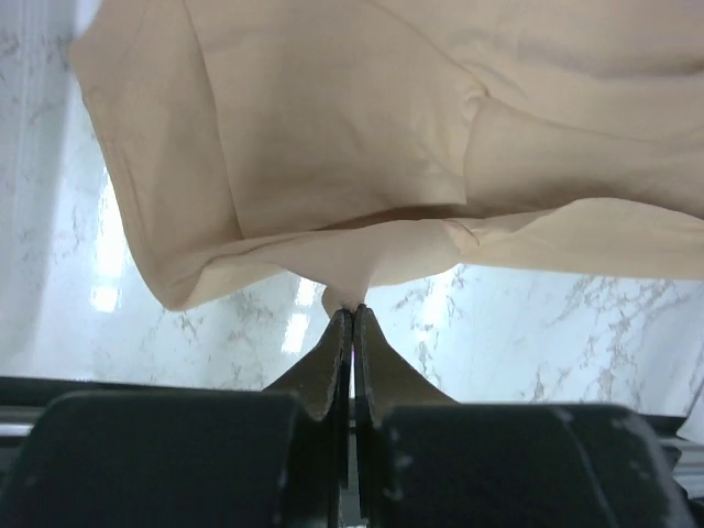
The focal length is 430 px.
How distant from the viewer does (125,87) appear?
0.831ft

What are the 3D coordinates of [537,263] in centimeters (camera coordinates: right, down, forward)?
(16.5, -0.2, 39.6)

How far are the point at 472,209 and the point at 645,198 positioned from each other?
199 millimetres

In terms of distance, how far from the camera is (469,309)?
15.75 inches

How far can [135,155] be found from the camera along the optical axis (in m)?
0.27

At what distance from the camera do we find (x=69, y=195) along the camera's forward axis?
26.6cm

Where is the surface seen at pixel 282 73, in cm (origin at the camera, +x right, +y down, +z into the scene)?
(-5.0, -12.6, 28.0)

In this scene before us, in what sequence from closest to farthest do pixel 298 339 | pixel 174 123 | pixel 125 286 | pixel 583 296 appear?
1. pixel 174 123
2. pixel 125 286
3. pixel 298 339
4. pixel 583 296

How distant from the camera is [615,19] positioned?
1.129ft

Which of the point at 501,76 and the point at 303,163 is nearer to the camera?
the point at 303,163

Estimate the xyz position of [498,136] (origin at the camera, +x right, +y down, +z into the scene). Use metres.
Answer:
(0.114, -0.104, 0.347)

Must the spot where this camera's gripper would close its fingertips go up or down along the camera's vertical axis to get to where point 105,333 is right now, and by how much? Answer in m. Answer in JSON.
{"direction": "down", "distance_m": 0.030}

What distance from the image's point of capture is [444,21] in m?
0.30

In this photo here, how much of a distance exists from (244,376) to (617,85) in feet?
1.31

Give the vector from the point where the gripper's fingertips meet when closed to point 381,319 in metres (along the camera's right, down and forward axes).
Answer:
(0.021, 0.028, 0.224)

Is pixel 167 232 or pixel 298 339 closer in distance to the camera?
pixel 167 232

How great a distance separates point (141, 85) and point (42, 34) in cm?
5.2

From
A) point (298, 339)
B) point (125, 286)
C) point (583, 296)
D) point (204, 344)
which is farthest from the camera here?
point (583, 296)

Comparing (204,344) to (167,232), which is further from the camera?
(204,344)

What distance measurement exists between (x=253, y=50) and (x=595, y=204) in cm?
30.2

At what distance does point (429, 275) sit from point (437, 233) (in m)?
0.04

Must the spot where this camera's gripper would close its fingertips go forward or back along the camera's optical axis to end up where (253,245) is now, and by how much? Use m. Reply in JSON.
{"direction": "forward", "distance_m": 0.148}

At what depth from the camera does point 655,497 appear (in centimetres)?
3.0

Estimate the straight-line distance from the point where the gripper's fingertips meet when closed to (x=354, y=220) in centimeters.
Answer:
18.8

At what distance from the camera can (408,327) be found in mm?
385

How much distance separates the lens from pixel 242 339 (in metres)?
0.34

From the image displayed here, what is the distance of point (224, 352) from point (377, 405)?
11.34 inches
